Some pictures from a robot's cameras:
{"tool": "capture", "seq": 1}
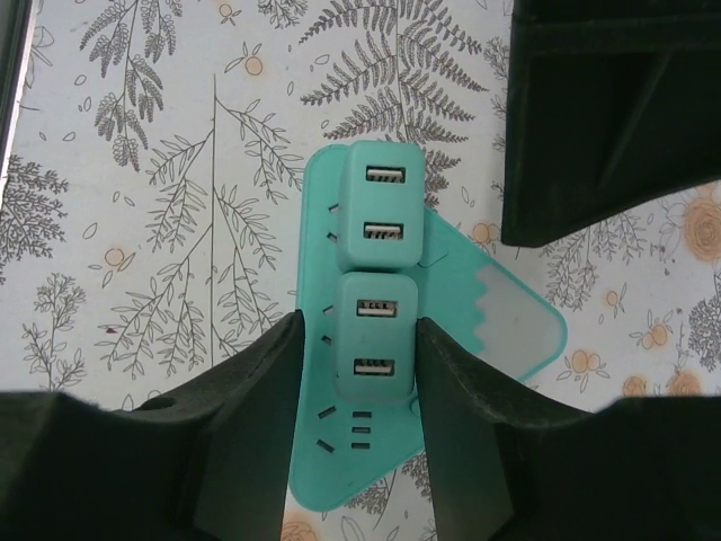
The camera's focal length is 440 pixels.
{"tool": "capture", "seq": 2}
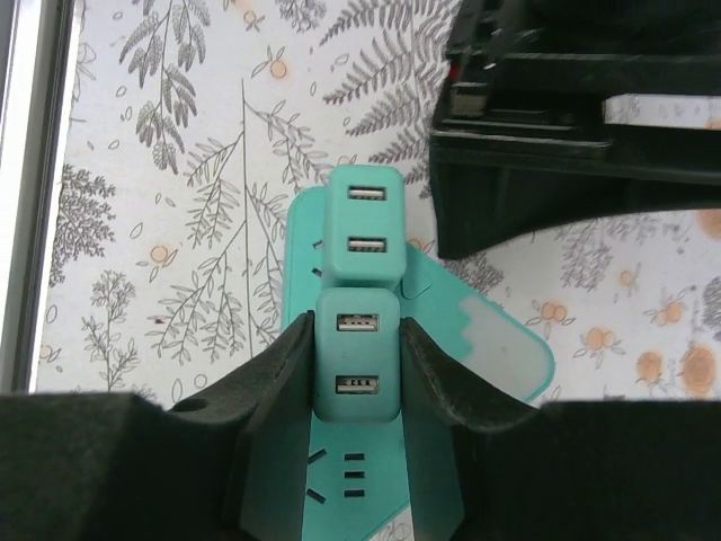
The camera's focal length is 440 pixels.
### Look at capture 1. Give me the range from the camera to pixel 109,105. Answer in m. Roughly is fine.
0.19 m

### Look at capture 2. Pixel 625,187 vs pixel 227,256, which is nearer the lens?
pixel 625,187

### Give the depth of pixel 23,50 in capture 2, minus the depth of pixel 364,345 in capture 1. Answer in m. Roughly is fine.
0.06 m

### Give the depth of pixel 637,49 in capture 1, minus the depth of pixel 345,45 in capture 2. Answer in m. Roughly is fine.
-0.15 m

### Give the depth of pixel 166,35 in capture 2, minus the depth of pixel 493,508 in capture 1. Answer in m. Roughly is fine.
0.15 m

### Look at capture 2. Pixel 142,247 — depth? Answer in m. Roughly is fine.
0.20 m

